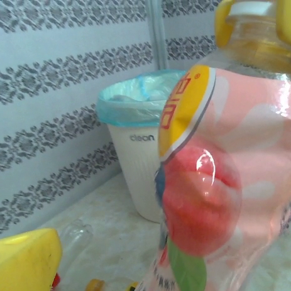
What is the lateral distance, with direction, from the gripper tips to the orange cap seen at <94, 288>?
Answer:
left: 0.145m
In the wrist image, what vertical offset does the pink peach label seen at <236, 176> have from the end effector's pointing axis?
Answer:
up: 0.028m
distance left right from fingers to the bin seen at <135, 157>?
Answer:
left: 0.094m
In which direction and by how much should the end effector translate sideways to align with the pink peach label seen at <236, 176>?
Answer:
right: 0.018m
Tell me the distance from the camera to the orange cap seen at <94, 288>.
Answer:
0.405m
